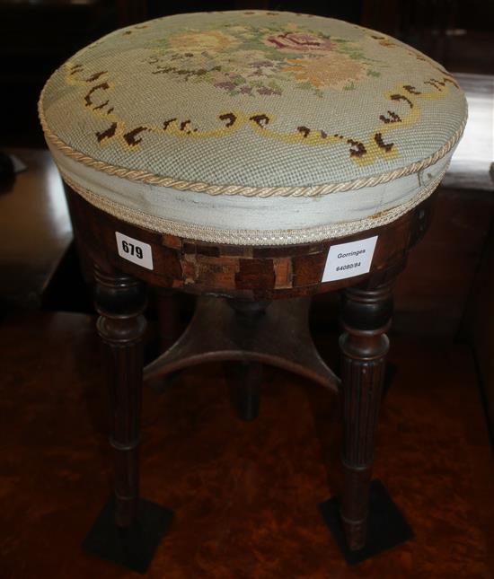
Distance between the revolving piano stool seen at (x=251, y=217) and the square metal foot seen at (x=378, y=525) please
Tell me briefly.
Looks like 51.7 cm.

Given 200 cm, is the square metal foot seen at (x=378, y=525) nearer the camera than that? Reply YES or NO.
YES.

Which one is less deep in the scene, the needlepoint tapestry seat cover or the spot at pixel (x=390, y=495)? Tell me briefly.
The needlepoint tapestry seat cover is closest.

